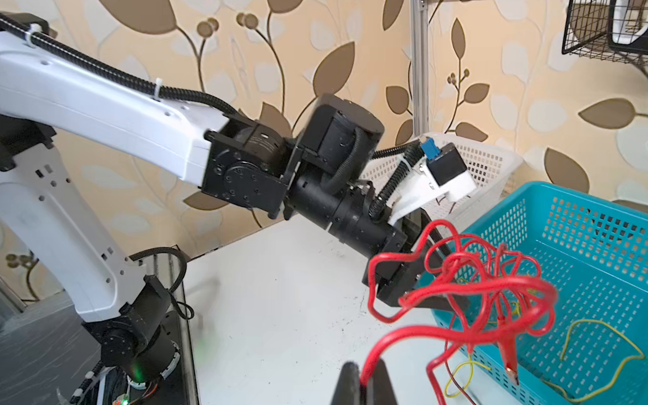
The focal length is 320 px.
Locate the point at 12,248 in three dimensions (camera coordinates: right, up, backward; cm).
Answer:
(-57.0, -8.0, -66.7)

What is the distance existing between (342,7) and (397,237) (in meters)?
0.632

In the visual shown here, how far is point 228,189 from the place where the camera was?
0.305 meters

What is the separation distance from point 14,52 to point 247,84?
46.3 cm

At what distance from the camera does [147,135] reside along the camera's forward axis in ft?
0.969

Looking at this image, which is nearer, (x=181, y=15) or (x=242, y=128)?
(x=242, y=128)

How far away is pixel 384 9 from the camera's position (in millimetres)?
767

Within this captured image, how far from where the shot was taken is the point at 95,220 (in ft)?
1.316

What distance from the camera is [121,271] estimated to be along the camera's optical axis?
419 millimetres

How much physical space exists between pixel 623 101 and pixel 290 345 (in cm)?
65.6

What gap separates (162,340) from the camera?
0.500 metres

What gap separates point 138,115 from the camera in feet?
0.946

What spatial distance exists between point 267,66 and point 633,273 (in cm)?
76.9

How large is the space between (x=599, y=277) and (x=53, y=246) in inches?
29.26

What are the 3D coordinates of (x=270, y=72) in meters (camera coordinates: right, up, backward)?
(-0.113, 0.273, -0.721)

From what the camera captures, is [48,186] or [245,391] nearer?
[48,186]

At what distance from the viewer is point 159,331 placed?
0.494 meters

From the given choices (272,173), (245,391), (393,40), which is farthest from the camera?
(393,40)

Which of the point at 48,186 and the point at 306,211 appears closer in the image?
the point at 306,211

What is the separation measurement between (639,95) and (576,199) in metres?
0.174

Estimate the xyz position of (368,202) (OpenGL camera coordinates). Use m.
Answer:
(0.047, 0.001, -0.314)

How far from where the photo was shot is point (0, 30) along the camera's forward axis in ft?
0.974

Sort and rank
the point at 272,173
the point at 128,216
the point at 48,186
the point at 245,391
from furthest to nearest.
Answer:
the point at 128,216, the point at 245,391, the point at 48,186, the point at 272,173
